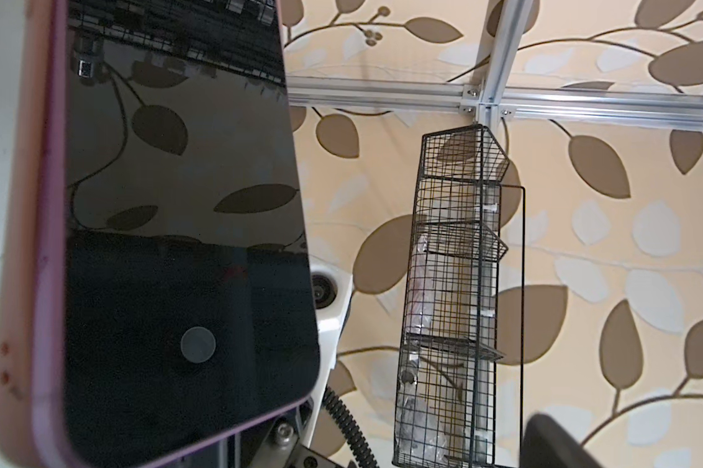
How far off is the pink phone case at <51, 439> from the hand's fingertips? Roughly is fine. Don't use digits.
six centimetres

